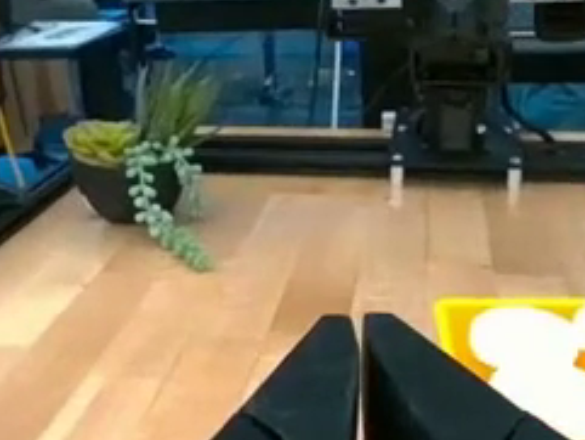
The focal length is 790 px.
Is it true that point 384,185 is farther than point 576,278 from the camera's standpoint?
Yes

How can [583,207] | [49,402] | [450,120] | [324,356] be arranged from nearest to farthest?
[324,356]
[49,402]
[583,207]
[450,120]

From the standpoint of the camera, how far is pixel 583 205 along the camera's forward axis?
2.265ft

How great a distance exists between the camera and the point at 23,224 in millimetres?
675

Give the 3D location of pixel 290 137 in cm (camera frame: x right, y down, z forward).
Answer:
(-0.4, -8.8, 84.3)

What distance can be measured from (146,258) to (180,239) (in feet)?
0.099

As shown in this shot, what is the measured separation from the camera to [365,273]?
0.573 meters

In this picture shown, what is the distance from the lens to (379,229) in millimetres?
648

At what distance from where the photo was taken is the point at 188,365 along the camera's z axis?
459mm

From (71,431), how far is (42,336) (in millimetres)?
107

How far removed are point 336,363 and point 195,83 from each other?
60.8cm

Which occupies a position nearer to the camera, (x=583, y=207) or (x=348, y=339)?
(x=348, y=339)

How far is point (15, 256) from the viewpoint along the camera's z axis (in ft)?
2.023

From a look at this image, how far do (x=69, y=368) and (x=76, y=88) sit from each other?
295.0 cm

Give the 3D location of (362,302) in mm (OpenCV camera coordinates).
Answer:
(47, 55, 531)

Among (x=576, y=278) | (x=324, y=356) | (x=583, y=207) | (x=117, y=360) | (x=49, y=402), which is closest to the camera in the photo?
(x=324, y=356)

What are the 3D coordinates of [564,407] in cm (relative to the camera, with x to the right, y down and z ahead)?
(10.3, 7.1, 30.3)

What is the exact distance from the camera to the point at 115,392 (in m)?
0.435

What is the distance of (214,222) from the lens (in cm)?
67.6

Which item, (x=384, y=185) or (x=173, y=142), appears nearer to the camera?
(x=173, y=142)

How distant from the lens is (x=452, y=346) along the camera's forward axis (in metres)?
0.368

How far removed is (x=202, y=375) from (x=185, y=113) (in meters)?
0.284

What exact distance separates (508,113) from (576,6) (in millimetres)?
222
